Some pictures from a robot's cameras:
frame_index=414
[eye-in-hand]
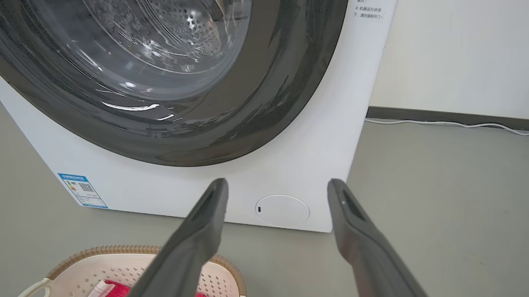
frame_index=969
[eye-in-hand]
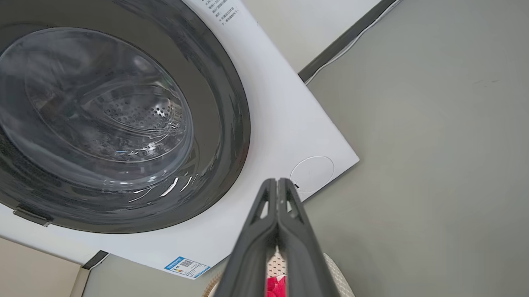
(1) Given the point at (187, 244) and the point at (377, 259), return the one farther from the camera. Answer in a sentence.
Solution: Comparing how far the point at (187, 244) and the point at (377, 259) are from the camera, the farther is the point at (187, 244).
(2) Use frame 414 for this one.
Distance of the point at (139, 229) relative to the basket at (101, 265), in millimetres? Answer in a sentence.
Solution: As the crow flies, the basket at (101, 265) to the point at (139, 229) is 172 millimetres.
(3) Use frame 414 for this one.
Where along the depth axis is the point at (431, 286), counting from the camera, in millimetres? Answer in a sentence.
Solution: The point at (431, 286) appears at a camera distance of 405 millimetres.
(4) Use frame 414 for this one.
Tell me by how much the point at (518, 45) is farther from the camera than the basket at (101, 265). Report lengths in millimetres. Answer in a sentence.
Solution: Behind the basket at (101, 265), at a greater camera distance, sits the point at (518, 45), by 255 millimetres.
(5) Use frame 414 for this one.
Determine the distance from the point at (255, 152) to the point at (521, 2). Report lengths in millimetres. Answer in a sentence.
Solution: The point at (255, 152) and the point at (521, 2) are 761 millimetres apart.
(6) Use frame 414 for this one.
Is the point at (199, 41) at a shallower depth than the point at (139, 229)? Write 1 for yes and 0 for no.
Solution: 1
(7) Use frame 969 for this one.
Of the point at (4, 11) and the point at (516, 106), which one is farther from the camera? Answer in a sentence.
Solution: In terms of distance to the camera, between the point at (516, 106) and the point at (4, 11) the larger belongs to the point at (516, 106).
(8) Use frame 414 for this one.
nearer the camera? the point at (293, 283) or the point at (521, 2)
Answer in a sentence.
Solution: Looking at the point at (293, 283) and the point at (521, 2), what sits nearer the lens is the point at (293, 283).
